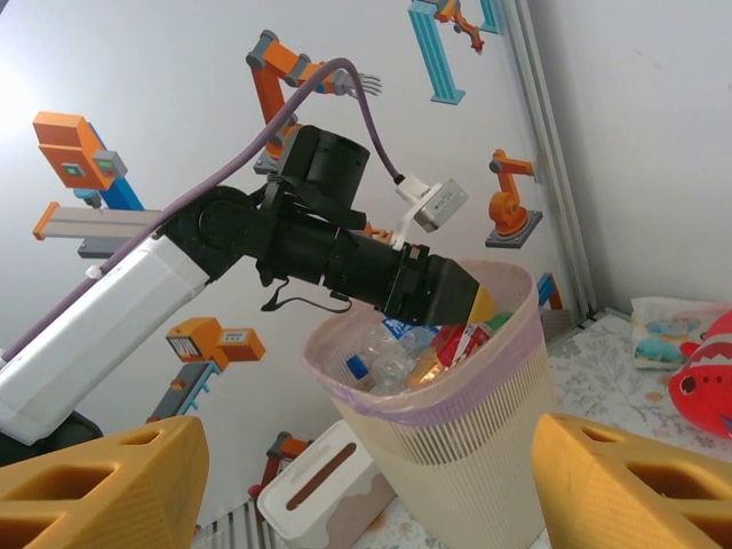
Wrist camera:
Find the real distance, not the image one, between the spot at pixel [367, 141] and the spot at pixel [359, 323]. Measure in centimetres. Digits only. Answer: 28.2
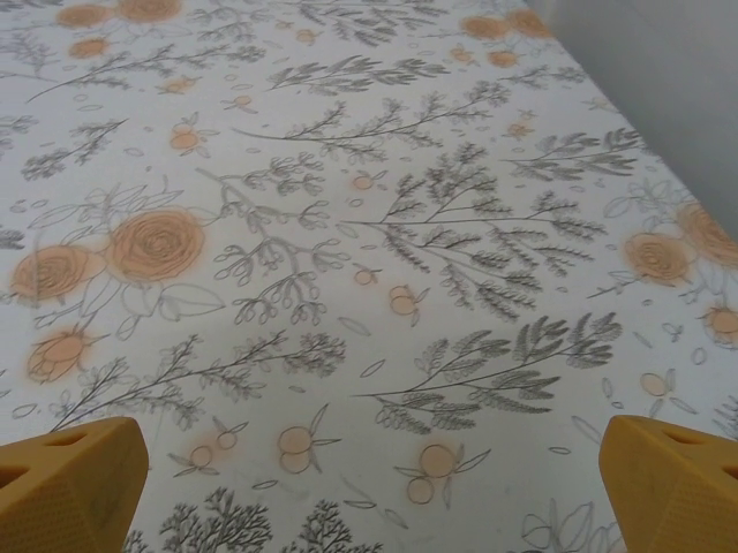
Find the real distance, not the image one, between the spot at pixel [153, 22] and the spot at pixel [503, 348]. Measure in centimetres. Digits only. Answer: 29.1
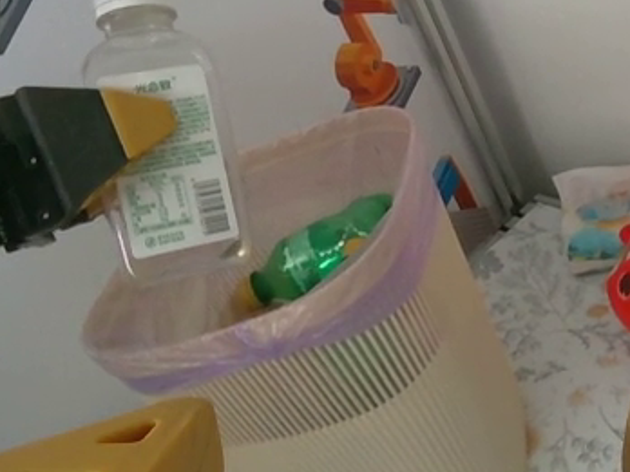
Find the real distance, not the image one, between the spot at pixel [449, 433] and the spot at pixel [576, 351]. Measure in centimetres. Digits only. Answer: 23.8
